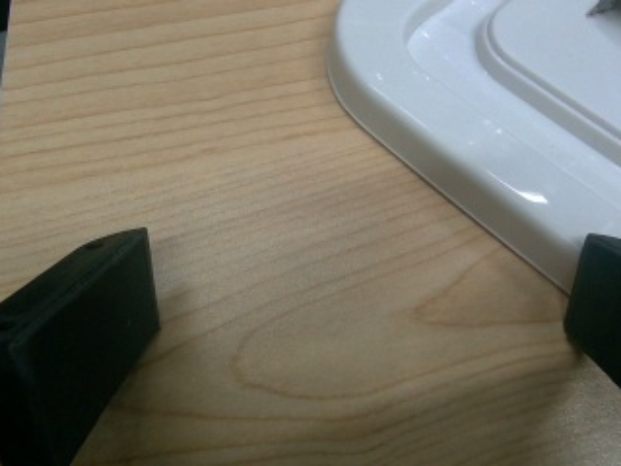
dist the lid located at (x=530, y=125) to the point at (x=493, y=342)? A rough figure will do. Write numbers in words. Six centimetres
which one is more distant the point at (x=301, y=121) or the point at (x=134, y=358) The point at (x=301, y=121)
